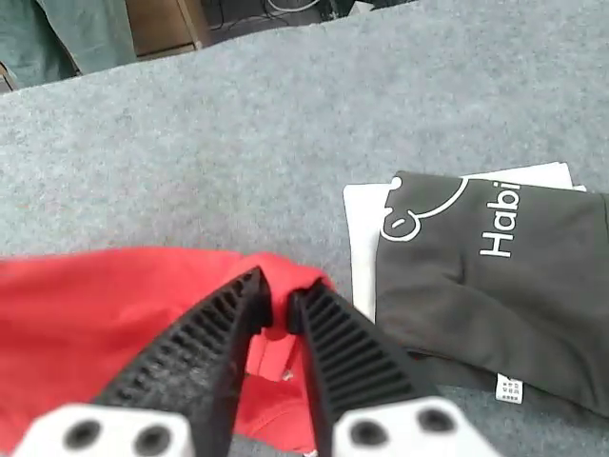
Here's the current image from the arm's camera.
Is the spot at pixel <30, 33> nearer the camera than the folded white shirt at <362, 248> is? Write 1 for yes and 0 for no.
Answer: 0
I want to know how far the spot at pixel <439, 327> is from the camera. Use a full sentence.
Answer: Along the camera's viewing axis, the spot at pixel <439, 327> is 25.9 cm out.
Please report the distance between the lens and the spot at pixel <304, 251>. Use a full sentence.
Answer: From where the picture was taken, the spot at pixel <304, 251> is about 33.3 cm away.
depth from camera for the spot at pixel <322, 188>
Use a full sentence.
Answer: The camera sees the spot at pixel <322, 188> at a depth of 35.7 cm.
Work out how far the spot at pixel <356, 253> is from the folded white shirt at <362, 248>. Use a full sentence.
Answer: Taking depth into account, the spot at pixel <356, 253> and the folded white shirt at <362, 248> are 0.6 cm apart.
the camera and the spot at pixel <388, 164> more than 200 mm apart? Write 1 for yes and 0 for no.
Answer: 1
